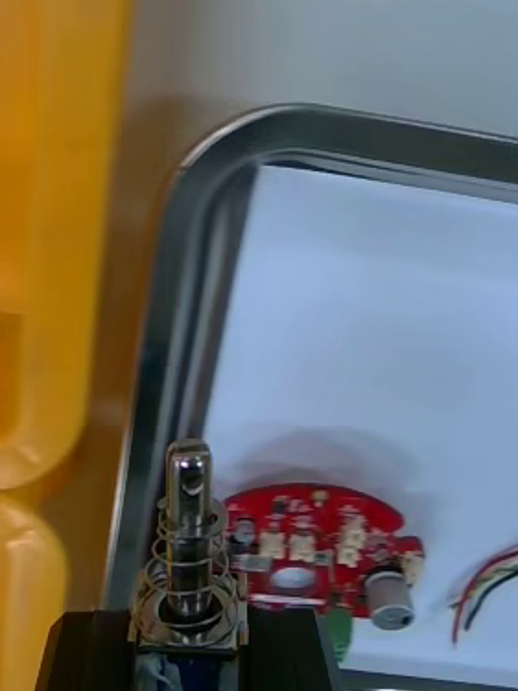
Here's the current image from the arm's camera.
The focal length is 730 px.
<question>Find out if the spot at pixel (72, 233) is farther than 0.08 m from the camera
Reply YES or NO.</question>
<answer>YES</answer>
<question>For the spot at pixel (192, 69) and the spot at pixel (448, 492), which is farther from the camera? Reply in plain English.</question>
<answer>I think the spot at pixel (448, 492).</answer>
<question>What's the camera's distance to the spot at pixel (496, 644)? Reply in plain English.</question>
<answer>That's 0.323 m.</answer>
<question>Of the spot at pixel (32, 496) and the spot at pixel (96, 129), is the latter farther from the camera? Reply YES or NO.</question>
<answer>NO</answer>
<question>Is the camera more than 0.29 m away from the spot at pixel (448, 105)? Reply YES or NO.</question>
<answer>NO</answer>
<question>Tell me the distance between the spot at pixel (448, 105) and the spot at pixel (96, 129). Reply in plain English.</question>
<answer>Around 0.118 m, point to point.</answer>
